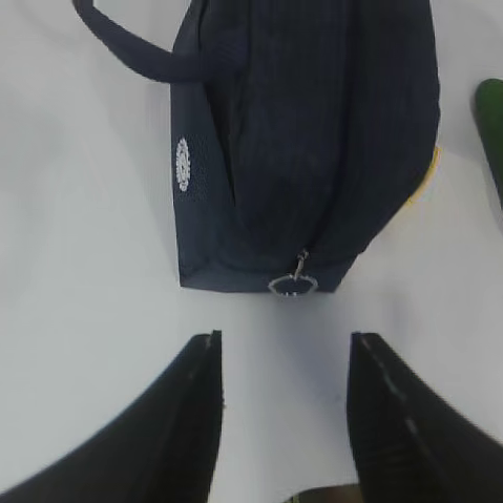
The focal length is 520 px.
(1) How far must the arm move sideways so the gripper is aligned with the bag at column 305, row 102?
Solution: 0.9 cm to the right
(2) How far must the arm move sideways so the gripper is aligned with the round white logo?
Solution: 6.5 cm to the left
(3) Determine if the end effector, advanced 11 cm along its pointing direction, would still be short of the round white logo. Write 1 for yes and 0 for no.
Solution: 1
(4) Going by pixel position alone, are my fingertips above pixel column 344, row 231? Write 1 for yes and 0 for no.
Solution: 0
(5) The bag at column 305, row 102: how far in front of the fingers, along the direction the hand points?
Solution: about 12.3 cm
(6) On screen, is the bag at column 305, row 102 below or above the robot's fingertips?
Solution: above
